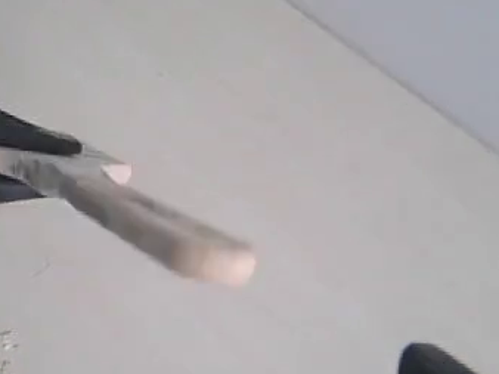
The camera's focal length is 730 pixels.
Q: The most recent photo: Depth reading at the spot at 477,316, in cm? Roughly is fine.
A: About 48 cm.
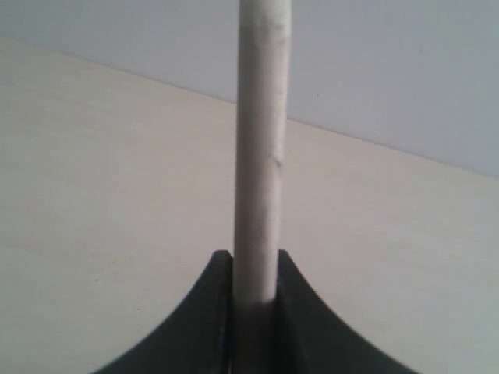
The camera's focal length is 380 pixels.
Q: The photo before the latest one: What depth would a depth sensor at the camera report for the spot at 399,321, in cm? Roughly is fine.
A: Roughly 47 cm from the viewpoint.
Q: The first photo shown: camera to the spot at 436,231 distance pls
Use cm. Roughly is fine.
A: Close to 50 cm.
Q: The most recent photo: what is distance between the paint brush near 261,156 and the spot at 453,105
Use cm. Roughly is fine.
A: It comes to 47 cm.
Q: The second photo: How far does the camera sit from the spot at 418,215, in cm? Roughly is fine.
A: It's roughly 40 cm from the lens.
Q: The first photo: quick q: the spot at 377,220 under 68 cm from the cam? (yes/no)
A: Yes
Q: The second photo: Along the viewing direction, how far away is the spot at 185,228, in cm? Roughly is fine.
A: 31 cm from the camera.
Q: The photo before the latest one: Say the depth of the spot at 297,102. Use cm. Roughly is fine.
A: About 54 cm.
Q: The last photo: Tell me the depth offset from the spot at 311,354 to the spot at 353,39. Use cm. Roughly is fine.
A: Around 37 cm, I think.
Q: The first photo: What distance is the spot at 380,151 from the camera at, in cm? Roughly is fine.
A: About 53 cm from the camera.
